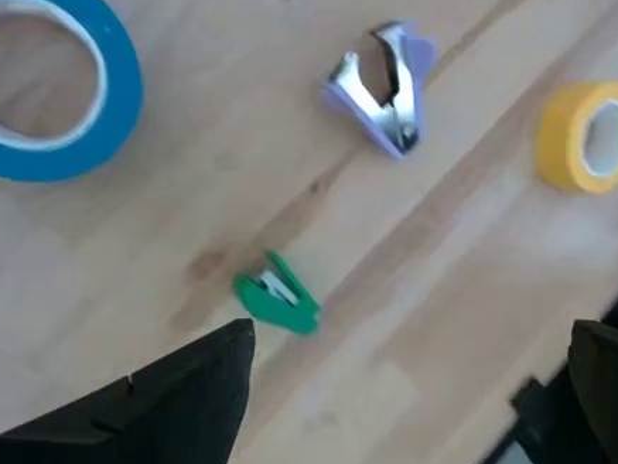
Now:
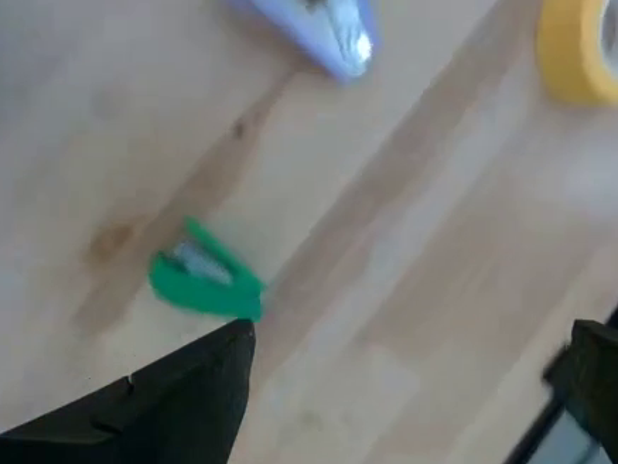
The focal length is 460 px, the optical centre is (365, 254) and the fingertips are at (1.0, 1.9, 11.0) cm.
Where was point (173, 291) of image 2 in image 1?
[254, 305]
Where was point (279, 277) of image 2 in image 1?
[326, 301]
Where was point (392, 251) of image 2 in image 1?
[410, 289]
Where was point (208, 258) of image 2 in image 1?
[283, 282]
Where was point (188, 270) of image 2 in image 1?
[267, 291]
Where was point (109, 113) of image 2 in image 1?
[226, 170]
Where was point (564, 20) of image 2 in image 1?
[558, 127]
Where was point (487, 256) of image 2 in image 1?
[480, 299]
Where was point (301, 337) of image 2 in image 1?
[333, 350]
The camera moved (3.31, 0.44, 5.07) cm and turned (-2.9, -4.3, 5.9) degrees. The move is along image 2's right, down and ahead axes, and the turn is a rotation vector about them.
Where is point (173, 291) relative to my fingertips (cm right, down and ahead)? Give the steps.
Match in image 1: (254, 305)
Lens distortion: small
With the camera's turn undone = (254, 305) rotated by (2.9, 4.3, -5.9) degrees = (295, 290)
Parallax in x = 295 - 173 = 122 px
Pixels from centre = 295 - 365 = -70 px
Depth = (focal length · move right - pixels from centre · move ahead) / parallax = (460 · 3.31 - (-70) · 5.07) / 122 = (1522.6 - (-354.9)) / 122 = 1877.5 / 122 = 15.4 cm
Right of the camera = (x - centre x) · depth / focal length = (173 - 365) · 15.4 / 460 = -6.4 cm
Down from the camera = (y - centre y) · depth / focal length = (291 - 254) · 15.4 / 460 = 1.2 cm
Offset = (right, down, depth) - fingertips = (-6.4, 1.2, 15.4) - (1.0, 1.9, 11.0) = (-7.4, -0.7, 4.4) cm
Would closing now pinch that exact spot? no
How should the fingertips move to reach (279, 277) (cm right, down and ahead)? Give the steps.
Match in image 1: (326, 301)
Lens distortion: small
With the camera's turn undone = (326, 301) rotated by (2.9, 4.3, -5.9) degrees = (364, 279)
Parallax in x = 364 - 279 = 85 px
Pixels from centre = 364 - 365 = -1 px
Depth = (focal length · move right - pixels from centre · move ahead) / parallax = (460 · 3.31 - (-1) · 5.07) / 85 = (1522.6 - (-5.07)) / 85 = 1527.67 / 85 = 18.0 cm
Right of the camera = (x - centre x) · depth / focal length = (279 - 365) · 18.0 / 460 = -3.4 cm
Down from the camera = (y - centre y) · depth / focal length = (277 - 254) · 18.0 / 460 = 0.9 cm
Offset = (right, down, depth) - fingertips = (-3.4, 0.9, 18.0) - (1.0, 1.9, 11.0) = (-4.4, -1.0, 7.0) cm
Would closing now pinch that exact spot? no
